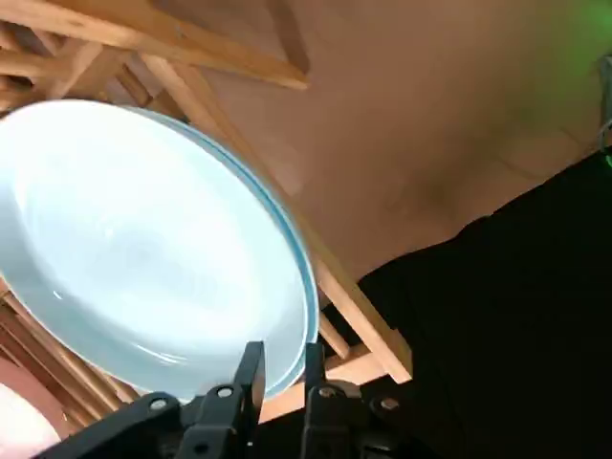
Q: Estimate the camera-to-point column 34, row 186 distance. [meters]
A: ~0.189 m
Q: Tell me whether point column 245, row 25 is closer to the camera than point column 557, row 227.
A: yes
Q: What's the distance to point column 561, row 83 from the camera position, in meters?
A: ~0.432 m
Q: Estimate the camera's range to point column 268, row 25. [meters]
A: ~0.306 m
